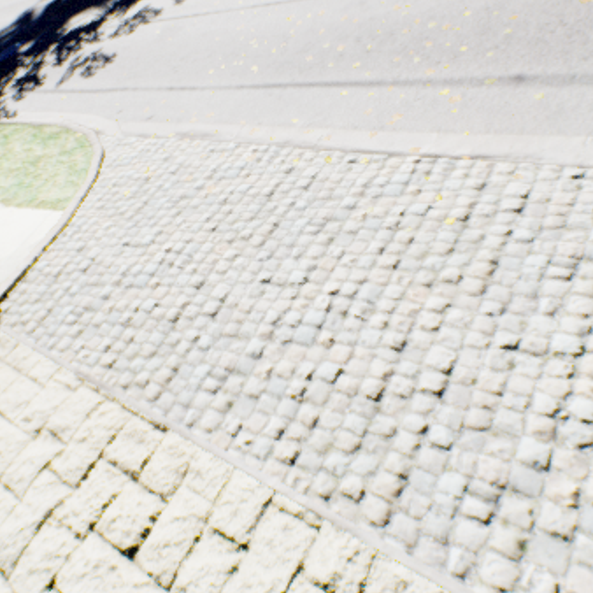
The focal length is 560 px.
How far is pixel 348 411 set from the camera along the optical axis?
158 inches

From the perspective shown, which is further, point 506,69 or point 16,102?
point 16,102

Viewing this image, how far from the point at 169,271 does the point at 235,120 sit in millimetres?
2681

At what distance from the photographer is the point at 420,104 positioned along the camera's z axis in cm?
596

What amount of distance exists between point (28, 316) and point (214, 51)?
5.66 metres

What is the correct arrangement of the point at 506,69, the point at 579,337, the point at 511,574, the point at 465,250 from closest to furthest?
the point at 511,574 < the point at 579,337 < the point at 465,250 < the point at 506,69

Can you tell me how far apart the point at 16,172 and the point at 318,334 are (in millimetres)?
6852

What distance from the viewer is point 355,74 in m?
6.89

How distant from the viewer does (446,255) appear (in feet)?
14.6

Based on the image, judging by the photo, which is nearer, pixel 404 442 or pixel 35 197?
pixel 404 442

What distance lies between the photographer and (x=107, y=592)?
3904 mm

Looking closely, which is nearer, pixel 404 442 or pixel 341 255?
pixel 404 442

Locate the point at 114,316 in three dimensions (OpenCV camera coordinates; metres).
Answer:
(-1.82, 0.17, 5.60)

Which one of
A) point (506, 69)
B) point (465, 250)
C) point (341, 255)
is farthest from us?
point (506, 69)

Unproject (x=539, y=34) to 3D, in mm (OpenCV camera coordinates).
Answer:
(2687, -2913, 5974)

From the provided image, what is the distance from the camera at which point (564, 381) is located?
358 cm

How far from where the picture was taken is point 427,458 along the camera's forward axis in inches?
143

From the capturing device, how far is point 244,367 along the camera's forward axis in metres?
4.59

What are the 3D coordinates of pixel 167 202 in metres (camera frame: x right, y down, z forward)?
(-1.55, -1.14, 6.56)

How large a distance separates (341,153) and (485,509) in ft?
12.3

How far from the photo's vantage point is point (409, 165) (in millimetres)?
5355

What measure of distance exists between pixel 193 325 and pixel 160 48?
305 inches

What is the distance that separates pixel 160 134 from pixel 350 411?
5524mm
